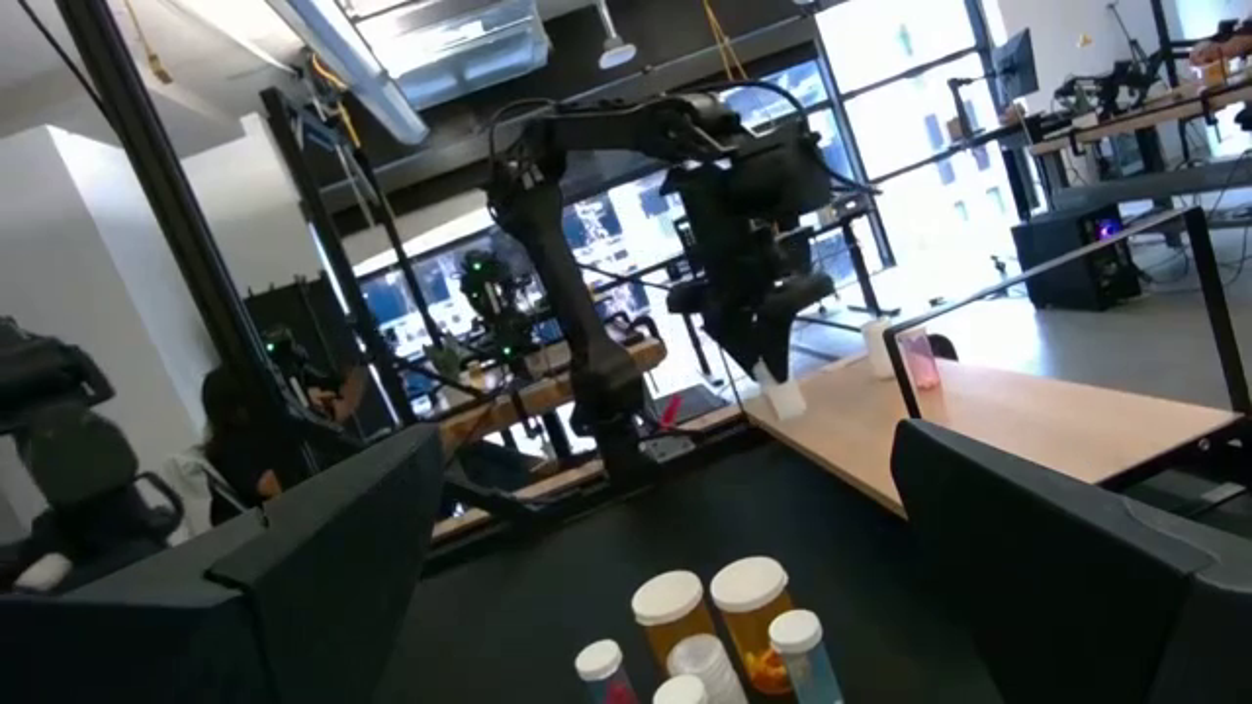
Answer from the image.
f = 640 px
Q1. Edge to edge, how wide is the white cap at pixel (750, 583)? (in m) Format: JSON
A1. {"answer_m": 0.04}

